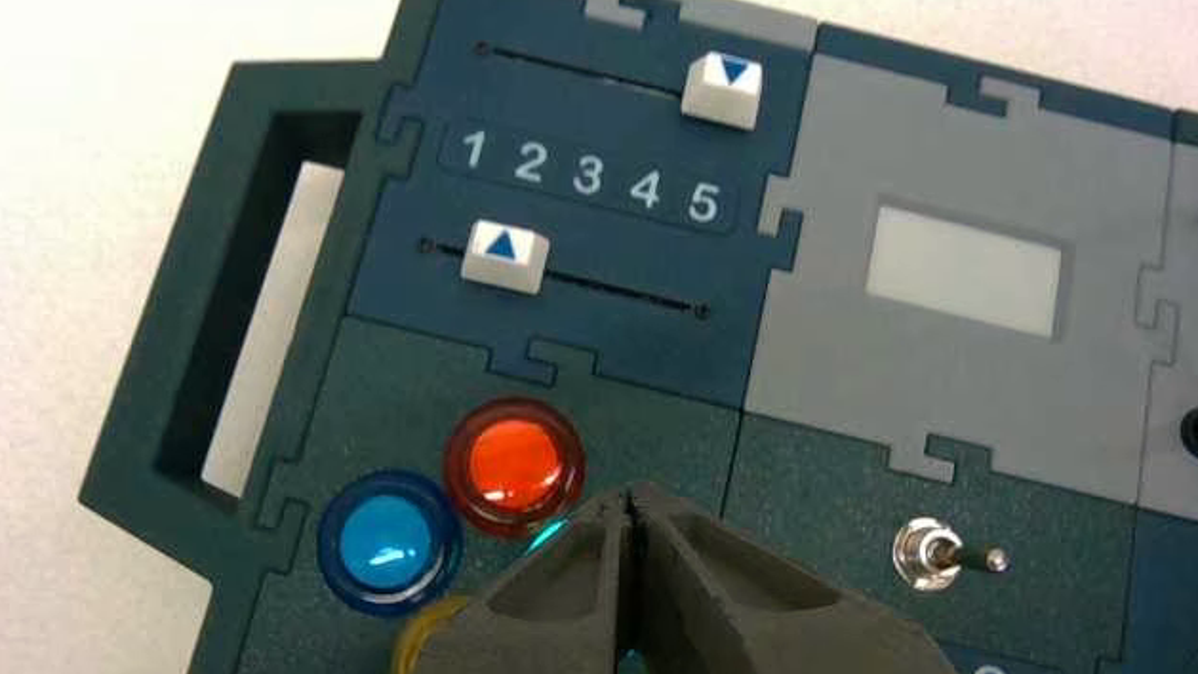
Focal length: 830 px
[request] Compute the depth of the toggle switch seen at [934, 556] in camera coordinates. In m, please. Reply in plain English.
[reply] Measured from the camera, the toggle switch seen at [934, 556] is 0.191 metres away.
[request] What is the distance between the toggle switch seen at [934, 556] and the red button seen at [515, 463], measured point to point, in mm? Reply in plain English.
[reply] Measured point to point, the toggle switch seen at [934, 556] and the red button seen at [515, 463] are 99 millimetres apart.
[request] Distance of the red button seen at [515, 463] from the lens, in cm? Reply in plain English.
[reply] The red button seen at [515, 463] is at a depth of 18.8 centimetres.
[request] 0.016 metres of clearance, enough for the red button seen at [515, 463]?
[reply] No.
